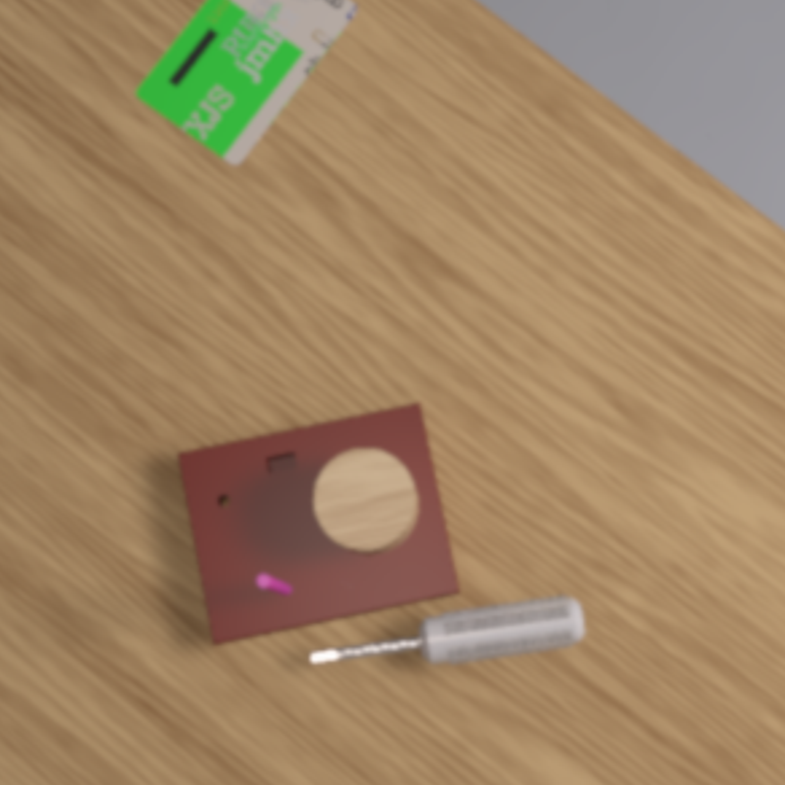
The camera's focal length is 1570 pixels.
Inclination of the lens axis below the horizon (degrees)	80°
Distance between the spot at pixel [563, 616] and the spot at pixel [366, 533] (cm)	8 cm
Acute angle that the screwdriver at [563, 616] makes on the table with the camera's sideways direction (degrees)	8°
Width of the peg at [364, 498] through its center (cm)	4 cm
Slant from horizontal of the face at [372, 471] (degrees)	0°
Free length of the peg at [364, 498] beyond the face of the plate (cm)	3 cm
